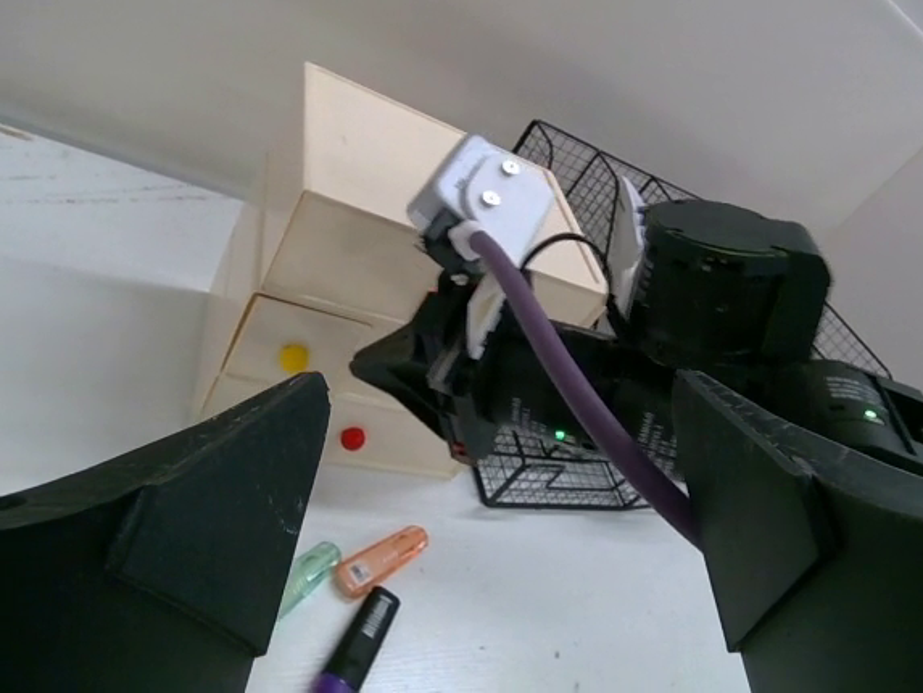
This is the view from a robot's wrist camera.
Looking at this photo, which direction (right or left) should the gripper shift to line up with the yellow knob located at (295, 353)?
left

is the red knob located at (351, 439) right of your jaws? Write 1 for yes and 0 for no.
0

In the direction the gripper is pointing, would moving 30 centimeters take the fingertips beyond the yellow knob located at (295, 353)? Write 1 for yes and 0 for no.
1

